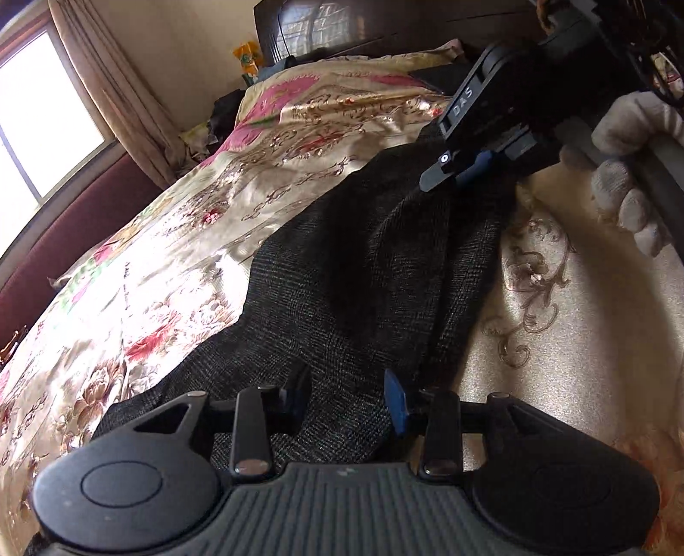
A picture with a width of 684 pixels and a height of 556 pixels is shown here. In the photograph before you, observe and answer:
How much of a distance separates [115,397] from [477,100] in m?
0.418

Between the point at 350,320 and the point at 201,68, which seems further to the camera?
the point at 201,68

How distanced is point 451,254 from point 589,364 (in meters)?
0.128

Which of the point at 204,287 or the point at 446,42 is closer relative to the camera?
the point at 204,287

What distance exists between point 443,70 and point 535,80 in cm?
63.1

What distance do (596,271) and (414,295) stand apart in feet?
0.427

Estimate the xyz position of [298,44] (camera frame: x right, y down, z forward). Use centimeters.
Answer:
(-18.8, -99.8, 110.5)

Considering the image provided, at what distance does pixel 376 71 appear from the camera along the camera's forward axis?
2.274ft

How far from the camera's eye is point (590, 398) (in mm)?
114

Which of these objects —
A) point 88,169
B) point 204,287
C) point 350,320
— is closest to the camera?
point 350,320

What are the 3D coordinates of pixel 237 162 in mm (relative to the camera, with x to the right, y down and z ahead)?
(-251, -279, 715)

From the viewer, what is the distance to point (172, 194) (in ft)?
3.033

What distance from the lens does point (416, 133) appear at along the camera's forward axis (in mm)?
471

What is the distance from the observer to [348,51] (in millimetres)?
967

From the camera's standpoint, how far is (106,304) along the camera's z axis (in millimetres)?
472

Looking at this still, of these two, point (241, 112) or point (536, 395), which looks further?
point (241, 112)

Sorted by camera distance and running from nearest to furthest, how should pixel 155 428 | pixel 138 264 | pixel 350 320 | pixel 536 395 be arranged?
1. pixel 155 428
2. pixel 536 395
3. pixel 350 320
4. pixel 138 264

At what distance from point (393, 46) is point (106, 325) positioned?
108.3 centimetres

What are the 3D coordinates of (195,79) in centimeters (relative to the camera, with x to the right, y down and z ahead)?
(-104.8, -144.6, 182.6)

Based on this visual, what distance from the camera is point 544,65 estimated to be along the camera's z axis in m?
0.118

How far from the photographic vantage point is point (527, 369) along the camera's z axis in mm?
145

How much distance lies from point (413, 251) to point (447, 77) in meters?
0.562

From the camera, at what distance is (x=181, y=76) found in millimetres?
1761
